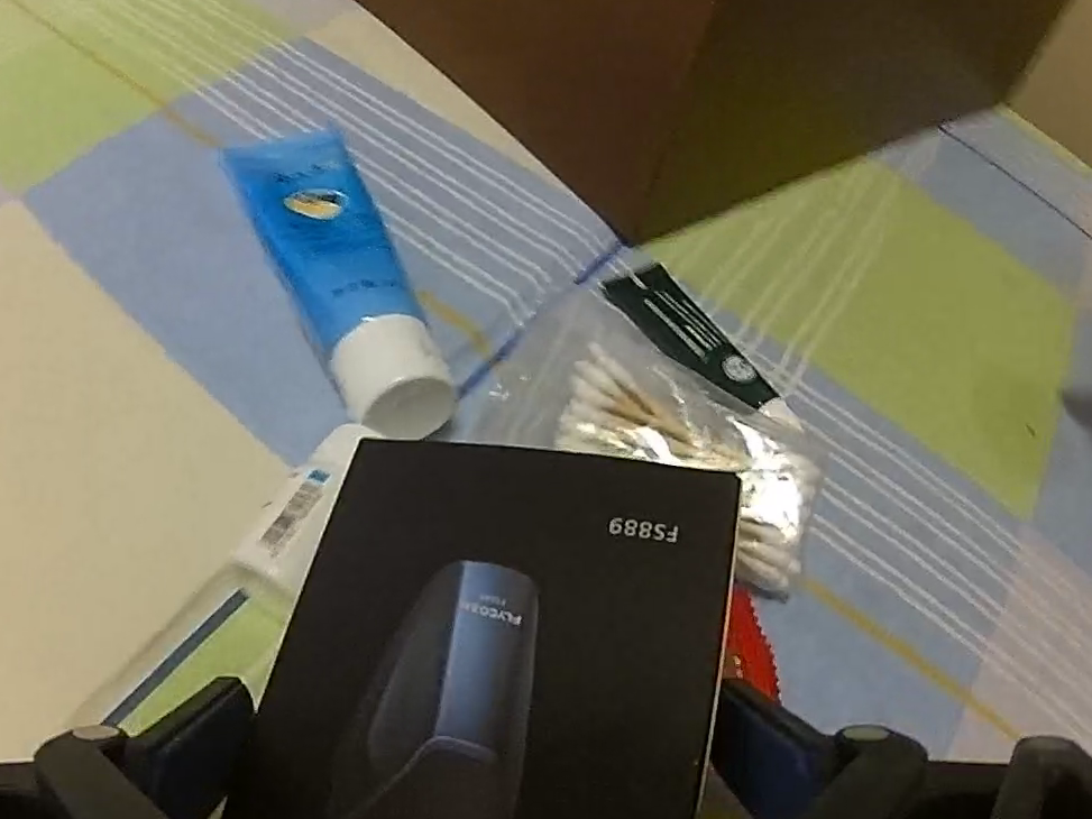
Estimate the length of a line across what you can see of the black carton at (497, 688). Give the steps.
Actual span: about 7.3 cm
Edge pixels: (277, 663), (713, 713)
Span in pixels = sqrt((713 - 277)^2 + (713 - 663)^2) = 439 px
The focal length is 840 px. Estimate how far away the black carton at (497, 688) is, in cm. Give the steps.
Distance from the camera = focal length * actual span / span in pixels = 840 * 7.3 / 439 = 14.0 cm
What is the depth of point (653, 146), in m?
0.240
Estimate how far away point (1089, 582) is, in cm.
23.2
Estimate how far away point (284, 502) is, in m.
0.188
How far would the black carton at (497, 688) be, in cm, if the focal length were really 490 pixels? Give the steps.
Distance from the camera = focal length * actual span / span in pixels = 490 * 7.3 / 439 = 8.1 cm
